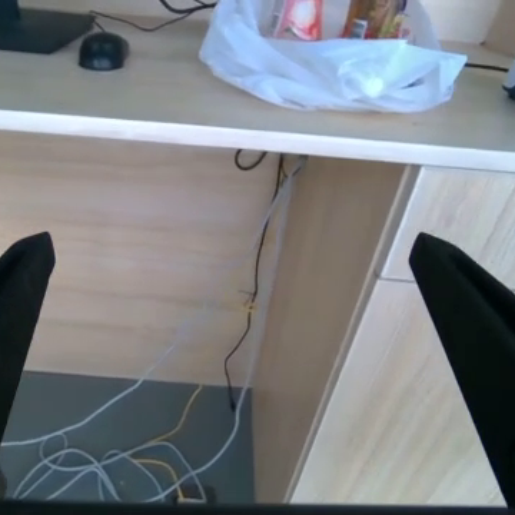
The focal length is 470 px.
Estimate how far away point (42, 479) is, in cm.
109.5
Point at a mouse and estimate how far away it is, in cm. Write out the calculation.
Pixel: (105, 45)
Edges: (79, 51), (128, 51)
Span in the image = 128 - 79 = 49 px
Physical span ≈ 5.4 cm
Depth = focal length * physical span / span in the image = 470 * 5.4 / 49 = 51.8 cm
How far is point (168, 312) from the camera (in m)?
1.137
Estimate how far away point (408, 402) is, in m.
0.603
